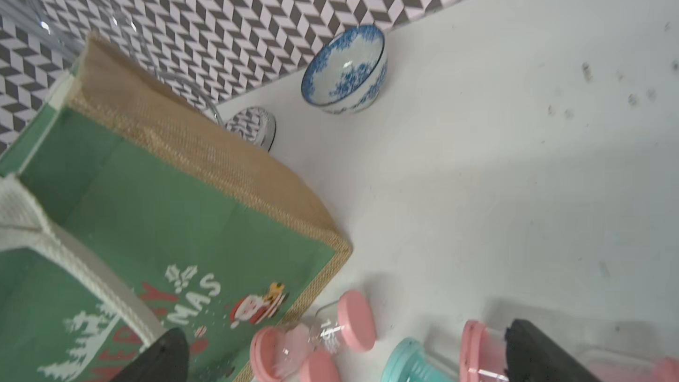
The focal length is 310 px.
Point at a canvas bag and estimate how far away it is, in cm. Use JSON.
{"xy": [181, 215], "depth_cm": 21.4}
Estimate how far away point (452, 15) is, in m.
0.407
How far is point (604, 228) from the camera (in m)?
0.211
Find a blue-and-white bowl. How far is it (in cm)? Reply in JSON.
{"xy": [344, 78], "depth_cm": 45.6}
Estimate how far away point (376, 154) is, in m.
0.357
